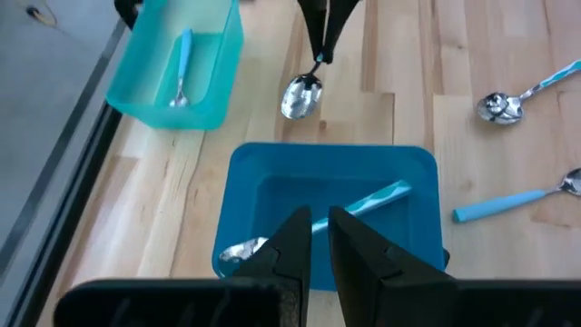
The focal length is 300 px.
How much further along its pointing direction must the tool tip go to reach the level of the blue-handled spoon at (x=186, y=44)? Tell me briefly.
Answer: Still 360 mm.
wrist camera vertical offset from the gripper axis to the teal tray at (x=143, y=84)
Tell me briefly.
Answer: I'd say 24 mm up.
Sideways adjustment for the blue-handled spoon at (x=186, y=44)? Tell me briefly.
Answer: Should be 165 mm to the left.
